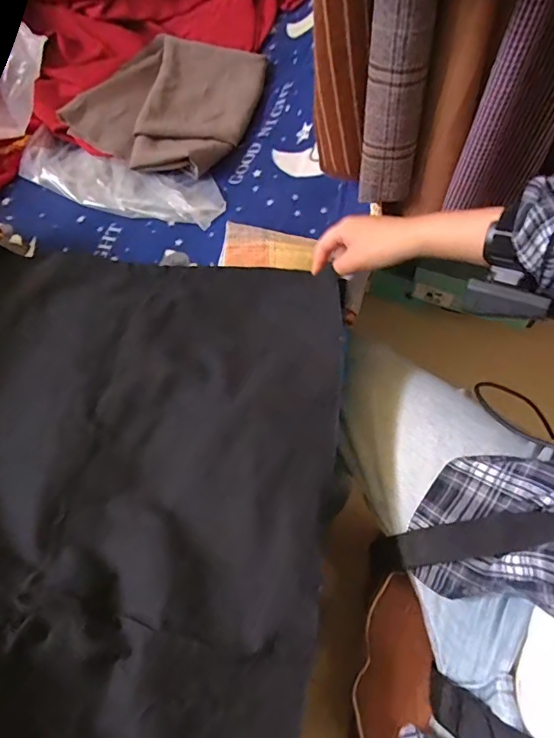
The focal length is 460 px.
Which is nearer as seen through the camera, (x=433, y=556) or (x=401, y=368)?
(x=433, y=556)

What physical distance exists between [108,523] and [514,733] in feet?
1.14

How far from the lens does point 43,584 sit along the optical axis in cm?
38.8

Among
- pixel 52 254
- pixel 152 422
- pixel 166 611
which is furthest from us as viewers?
pixel 52 254

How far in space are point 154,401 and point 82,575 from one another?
0.17 metres

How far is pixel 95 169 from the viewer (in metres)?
0.70

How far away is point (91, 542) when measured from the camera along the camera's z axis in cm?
42.0

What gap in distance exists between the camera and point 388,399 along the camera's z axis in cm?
50.3

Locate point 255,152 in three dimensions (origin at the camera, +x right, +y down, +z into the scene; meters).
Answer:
(-0.034, -0.340, 0.727)

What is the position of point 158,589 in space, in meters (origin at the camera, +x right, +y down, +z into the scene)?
(-0.098, 0.183, 0.385)

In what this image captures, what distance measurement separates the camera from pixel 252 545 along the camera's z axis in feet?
1.30

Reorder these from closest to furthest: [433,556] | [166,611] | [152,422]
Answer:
[166,611]
[433,556]
[152,422]

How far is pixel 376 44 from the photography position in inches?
17.19

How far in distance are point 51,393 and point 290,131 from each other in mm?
535

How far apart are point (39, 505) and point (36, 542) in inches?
1.40

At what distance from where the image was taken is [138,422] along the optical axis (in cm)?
48.2

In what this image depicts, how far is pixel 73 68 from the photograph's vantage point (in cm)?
77.9

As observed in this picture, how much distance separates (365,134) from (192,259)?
0.900 ft

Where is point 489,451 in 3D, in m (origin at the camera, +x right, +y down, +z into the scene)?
(0.194, 0.076, 0.425)

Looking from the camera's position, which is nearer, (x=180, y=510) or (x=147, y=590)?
(x=147, y=590)

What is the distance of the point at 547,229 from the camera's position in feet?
1.13

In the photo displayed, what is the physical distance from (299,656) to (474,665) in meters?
0.14

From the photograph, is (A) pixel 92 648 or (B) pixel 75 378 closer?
(A) pixel 92 648
